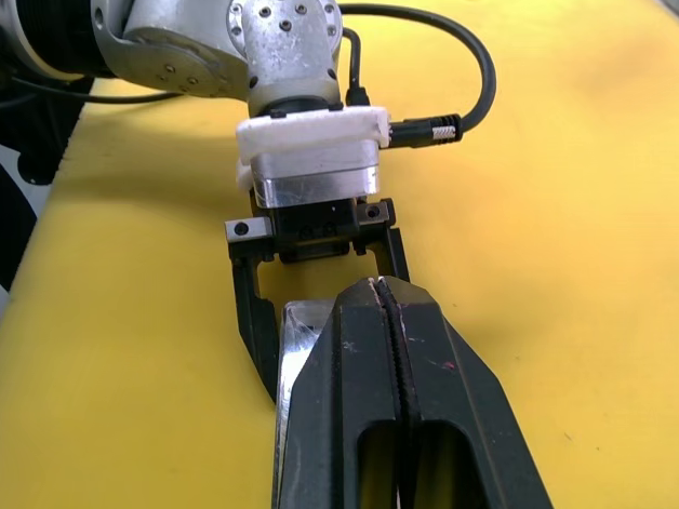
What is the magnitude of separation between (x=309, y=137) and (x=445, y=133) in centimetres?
5.5

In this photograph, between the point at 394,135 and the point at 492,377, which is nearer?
the point at 492,377

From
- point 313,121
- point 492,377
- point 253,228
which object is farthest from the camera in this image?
point 253,228

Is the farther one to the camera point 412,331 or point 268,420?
point 268,420

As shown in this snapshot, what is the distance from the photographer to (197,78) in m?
0.21

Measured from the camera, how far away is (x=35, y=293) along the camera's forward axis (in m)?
0.22

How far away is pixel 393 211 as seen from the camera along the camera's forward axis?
0.628 feet

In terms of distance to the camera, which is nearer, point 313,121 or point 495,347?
point 313,121

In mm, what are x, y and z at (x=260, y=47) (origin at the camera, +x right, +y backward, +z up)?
(-36, -190, 94)

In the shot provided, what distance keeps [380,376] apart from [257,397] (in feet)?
0.45

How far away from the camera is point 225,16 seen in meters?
0.20

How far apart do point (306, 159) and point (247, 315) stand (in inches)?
3.13

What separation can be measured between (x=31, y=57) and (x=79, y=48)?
0.03 meters

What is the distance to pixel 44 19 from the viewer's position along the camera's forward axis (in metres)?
0.21

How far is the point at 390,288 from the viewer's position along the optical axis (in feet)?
0.29

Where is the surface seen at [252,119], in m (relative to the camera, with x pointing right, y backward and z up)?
(-0.028, -0.133, 0.043)

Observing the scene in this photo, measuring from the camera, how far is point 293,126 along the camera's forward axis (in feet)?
0.44

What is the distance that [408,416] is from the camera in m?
0.06

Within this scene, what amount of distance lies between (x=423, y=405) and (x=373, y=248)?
0.15m

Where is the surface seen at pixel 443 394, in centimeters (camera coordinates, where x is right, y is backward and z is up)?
(1.5, -6.0, -2.0)

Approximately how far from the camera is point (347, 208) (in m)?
0.18

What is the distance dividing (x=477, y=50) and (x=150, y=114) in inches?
9.35

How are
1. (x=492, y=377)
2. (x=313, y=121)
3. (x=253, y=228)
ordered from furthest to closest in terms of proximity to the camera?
1. (x=253, y=228)
2. (x=313, y=121)
3. (x=492, y=377)
